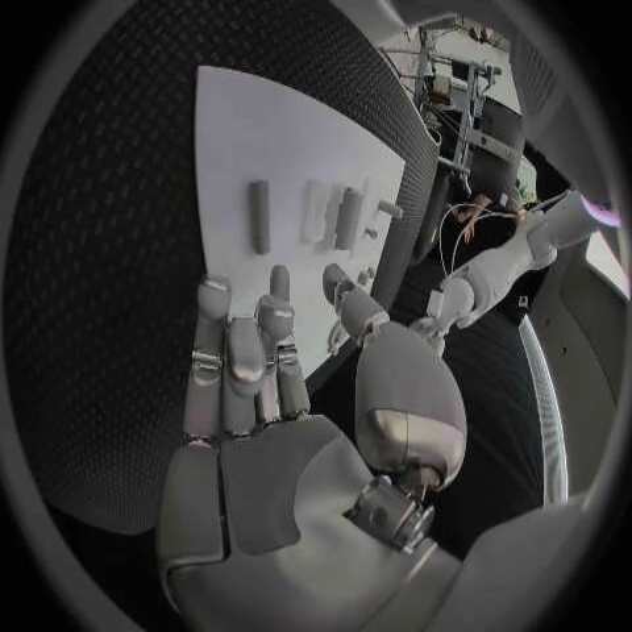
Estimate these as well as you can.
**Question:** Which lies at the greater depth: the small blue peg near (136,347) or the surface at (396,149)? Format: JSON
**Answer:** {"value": null}

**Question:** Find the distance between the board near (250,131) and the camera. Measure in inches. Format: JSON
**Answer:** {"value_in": 4.0}

